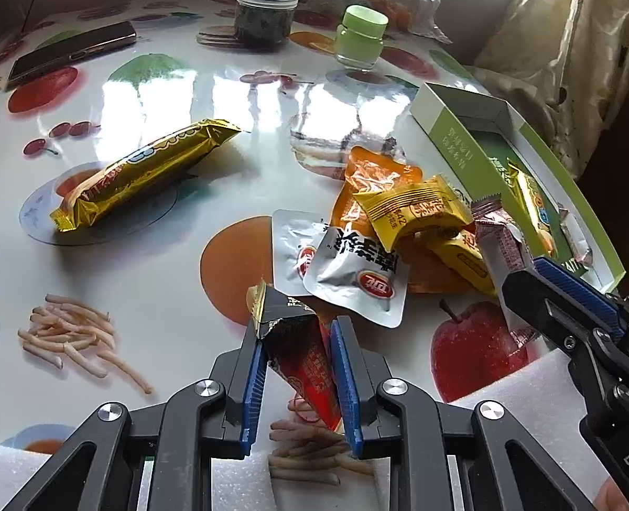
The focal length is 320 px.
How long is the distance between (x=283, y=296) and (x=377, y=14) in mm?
343

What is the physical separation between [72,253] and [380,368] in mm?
163

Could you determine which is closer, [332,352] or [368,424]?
[368,424]

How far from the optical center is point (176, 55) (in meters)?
0.260

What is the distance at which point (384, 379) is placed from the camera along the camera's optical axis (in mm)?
86

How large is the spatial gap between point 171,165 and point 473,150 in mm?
220

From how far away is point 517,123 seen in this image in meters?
0.302

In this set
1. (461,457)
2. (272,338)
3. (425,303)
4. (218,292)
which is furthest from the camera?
(425,303)

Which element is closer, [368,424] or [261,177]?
[368,424]

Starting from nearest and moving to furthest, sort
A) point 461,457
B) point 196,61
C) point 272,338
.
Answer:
point 461,457 → point 272,338 → point 196,61

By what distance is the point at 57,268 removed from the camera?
13.4cm

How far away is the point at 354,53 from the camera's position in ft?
0.997

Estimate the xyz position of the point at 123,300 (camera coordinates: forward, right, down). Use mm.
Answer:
(139, -94, 23)

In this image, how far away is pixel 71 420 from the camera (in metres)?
0.102

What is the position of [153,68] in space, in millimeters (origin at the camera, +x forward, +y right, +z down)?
(240, -150, -177)

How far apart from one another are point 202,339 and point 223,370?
59 mm

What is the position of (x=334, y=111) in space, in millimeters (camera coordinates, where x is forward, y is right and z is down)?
(256, 18, -123)

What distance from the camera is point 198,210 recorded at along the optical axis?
174mm

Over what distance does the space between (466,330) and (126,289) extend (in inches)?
7.58

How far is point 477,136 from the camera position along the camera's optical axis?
298 millimetres

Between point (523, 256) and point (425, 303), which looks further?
point (425, 303)

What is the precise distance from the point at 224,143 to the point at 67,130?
13.3 cm

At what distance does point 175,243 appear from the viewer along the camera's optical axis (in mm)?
160
